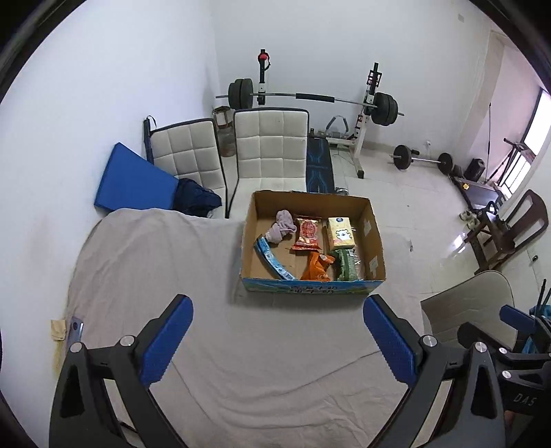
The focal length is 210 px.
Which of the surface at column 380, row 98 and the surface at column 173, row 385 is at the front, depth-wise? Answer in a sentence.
The surface at column 173, row 385 is in front.
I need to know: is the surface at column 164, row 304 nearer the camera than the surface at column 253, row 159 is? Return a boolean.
True
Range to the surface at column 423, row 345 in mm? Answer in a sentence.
It's 62 millimeters away.
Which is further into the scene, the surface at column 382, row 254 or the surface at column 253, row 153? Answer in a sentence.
The surface at column 253, row 153 sits farther back.
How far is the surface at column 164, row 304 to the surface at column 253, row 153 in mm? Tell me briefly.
Straight line: 835 millimeters.
